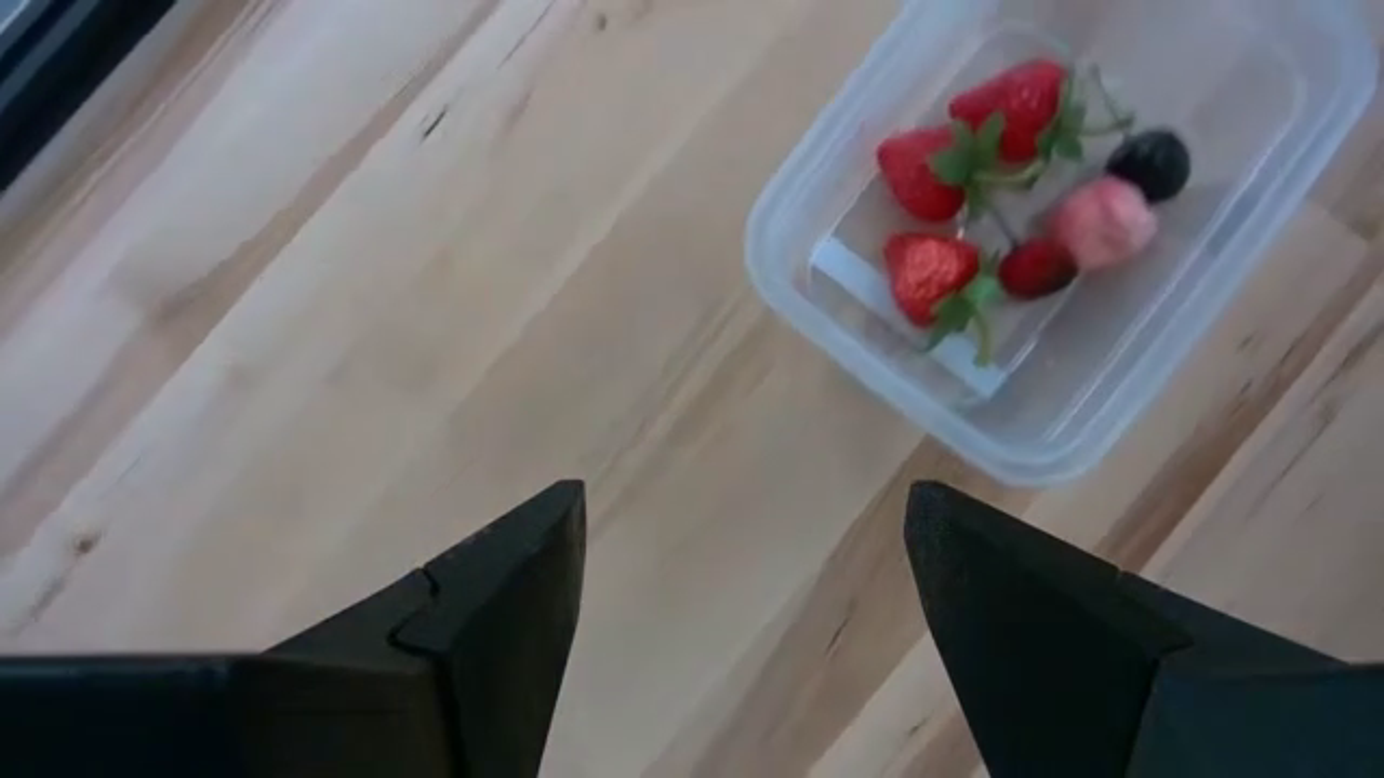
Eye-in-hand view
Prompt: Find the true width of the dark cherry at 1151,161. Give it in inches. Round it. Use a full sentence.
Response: To grasp the dark cherry at 1151,161, the gripper must open about 1 inch.

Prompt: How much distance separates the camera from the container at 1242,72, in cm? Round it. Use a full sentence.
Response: The container at 1242,72 lies at roughly 24 centimeters from the camera.

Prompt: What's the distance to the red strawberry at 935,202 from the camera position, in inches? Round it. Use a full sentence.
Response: Seen from the camera, the red strawberry at 935,202 lies at a depth of 9 inches.

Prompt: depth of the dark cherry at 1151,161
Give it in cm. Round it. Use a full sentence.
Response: In this image, the depth of the dark cherry at 1151,161 is roughly 23 centimeters.

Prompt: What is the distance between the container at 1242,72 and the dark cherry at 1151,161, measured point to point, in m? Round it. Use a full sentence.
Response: Measured in 3D, the distance from the container at 1242,72 to the dark cherry at 1151,161 is 0.05 meters.

